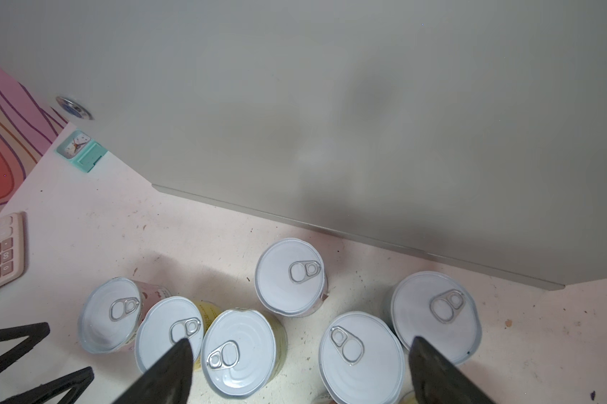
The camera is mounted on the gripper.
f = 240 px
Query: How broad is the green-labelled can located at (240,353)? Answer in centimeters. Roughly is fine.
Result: Maybe 8 cm.
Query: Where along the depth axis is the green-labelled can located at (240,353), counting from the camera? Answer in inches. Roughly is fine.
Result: Roughly 9 in.
